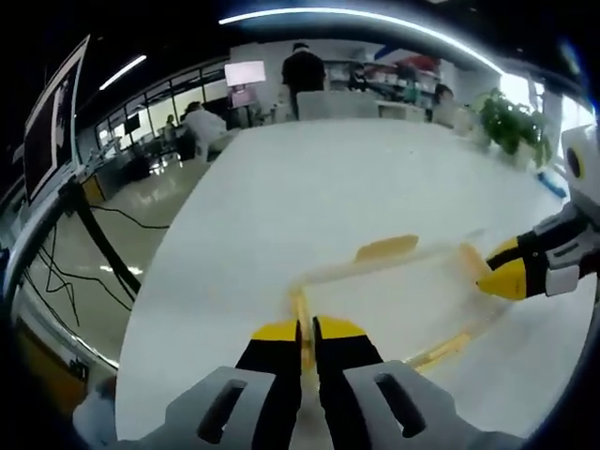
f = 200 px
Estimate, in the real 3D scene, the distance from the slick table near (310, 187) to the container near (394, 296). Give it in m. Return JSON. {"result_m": 0.211}
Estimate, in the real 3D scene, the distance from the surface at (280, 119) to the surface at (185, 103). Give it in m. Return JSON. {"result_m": 3.111}
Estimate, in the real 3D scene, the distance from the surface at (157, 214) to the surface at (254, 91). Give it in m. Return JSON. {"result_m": 2.022}
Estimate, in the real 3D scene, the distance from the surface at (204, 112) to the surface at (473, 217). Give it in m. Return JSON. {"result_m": 2.201}
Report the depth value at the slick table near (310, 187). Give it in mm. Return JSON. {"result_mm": 310}
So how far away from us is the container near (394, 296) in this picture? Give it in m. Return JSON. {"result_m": 0.150}
